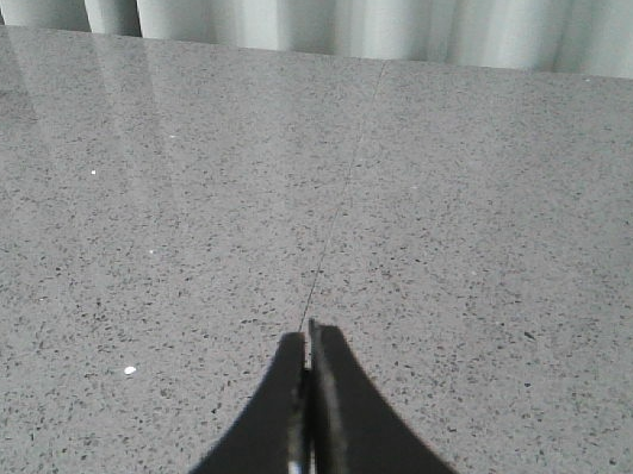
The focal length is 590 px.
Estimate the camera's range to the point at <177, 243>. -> 15.1 inches
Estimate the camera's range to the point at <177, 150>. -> 18.6 inches
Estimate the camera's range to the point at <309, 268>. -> 14.4 inches
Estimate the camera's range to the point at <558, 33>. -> 23.6 inches
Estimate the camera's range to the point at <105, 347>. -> 12.5 inches
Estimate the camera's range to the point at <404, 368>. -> 12.2 inches
